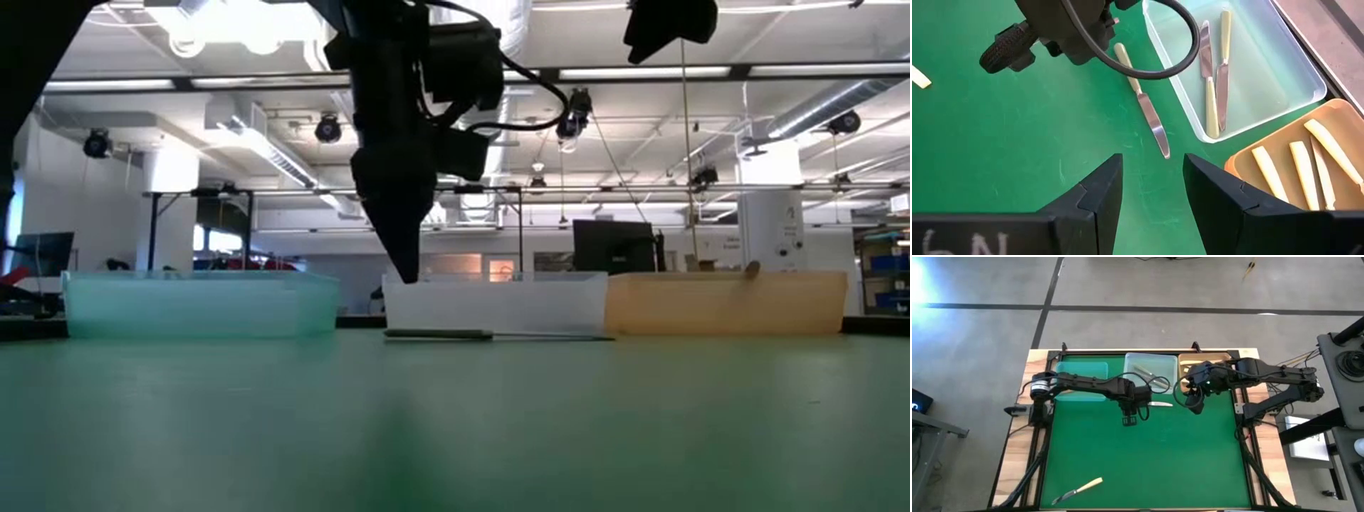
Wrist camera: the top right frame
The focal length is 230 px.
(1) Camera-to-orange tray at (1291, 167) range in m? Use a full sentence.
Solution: The camera sees the orange tray at (1291, 167) at a depth of 0.351 meters.
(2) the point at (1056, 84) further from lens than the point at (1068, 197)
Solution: yes
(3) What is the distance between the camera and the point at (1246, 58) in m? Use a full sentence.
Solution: From the viewpoint of this photo, the point at (1246, 58) is 0.400 meters away.
